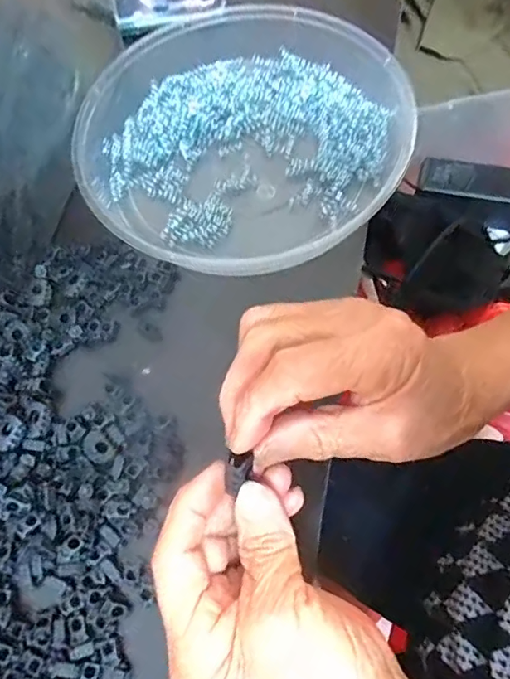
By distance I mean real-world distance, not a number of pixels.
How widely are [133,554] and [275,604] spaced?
0.121 m

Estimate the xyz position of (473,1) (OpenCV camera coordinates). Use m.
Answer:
(0.288, -0.444, 0.672)

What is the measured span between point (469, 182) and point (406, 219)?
0.110 metres

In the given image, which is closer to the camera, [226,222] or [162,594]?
[162,594]

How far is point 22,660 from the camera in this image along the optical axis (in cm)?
24.6

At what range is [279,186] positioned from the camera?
0.366m

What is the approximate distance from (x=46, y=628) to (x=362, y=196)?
33.1 cm

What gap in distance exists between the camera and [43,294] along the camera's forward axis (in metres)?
0.342

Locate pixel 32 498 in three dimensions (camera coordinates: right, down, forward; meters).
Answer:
(-0.122, 0.088, 0.268)

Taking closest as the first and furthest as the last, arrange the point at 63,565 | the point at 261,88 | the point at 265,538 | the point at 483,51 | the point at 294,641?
1. the point at 294,641
2. the point at 265,538
3. the point at 63,565
4. the point at 261,88
5. the point at 483,51

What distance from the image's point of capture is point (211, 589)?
0.623 ft

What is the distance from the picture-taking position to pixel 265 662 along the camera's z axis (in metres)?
0.170

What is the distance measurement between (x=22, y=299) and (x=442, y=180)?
1.610 ft

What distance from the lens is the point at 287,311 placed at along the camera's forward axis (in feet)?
0.721

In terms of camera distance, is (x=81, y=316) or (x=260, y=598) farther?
(x=81, y=316)

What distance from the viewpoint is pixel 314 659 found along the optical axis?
0.555 feet

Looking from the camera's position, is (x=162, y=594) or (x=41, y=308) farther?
(x=41, y=308)

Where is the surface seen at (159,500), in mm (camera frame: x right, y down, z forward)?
(-54, 91, 272)

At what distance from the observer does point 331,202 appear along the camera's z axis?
351 millimetres

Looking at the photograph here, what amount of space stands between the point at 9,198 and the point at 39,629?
0.828 feet

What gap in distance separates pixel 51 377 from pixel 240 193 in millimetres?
185

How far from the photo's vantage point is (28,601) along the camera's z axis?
261 millimetres

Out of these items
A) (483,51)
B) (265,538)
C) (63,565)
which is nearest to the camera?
(265,538)
